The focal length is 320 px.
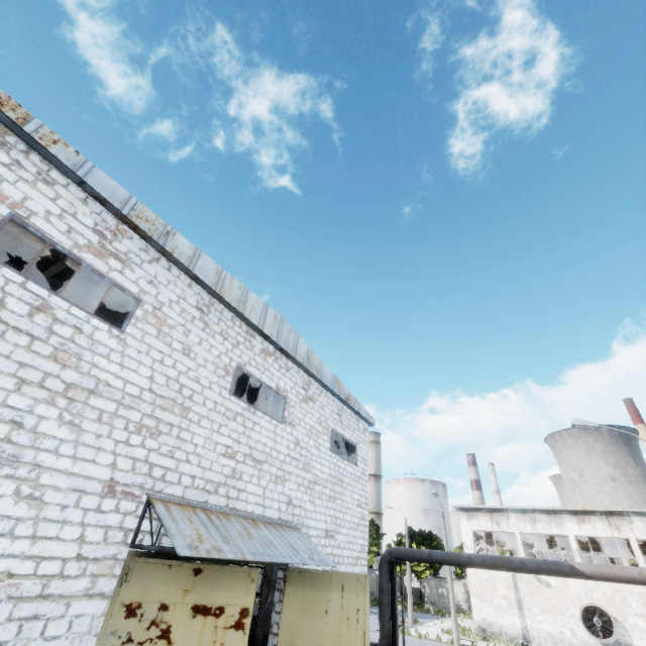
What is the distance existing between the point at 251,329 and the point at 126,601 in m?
7.54

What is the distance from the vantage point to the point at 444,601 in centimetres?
4416

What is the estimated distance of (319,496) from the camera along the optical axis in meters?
12.9

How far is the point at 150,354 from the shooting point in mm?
8031

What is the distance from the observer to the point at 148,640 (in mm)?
6207

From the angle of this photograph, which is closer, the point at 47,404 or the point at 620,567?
the point at 47,404

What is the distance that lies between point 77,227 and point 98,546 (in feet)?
21.7

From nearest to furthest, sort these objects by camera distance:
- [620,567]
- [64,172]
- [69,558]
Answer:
1. [69,558]
2. [64,172]
3. [620,567]

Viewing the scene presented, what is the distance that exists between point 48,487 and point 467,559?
1742 cm

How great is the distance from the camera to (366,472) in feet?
55.9

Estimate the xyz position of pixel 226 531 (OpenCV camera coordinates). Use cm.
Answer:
(-232, 501, 777)

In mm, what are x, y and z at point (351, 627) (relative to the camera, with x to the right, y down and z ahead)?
(871, 9216, 9781)

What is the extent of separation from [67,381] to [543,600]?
37732 mm

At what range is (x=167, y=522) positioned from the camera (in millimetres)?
6594

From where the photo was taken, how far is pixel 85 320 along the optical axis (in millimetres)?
6918

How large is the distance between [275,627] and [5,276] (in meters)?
11.4

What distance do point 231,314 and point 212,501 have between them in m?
5.53

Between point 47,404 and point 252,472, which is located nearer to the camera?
point 47,404

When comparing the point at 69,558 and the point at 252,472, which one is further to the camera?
the point at 252,472

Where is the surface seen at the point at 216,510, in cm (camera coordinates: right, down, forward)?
(-281, 494, 852)

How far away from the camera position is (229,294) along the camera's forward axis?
34.8ft

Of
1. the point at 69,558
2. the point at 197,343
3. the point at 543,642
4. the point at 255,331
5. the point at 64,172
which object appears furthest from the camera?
the point at 543,642

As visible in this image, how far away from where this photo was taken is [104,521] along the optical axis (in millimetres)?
6375
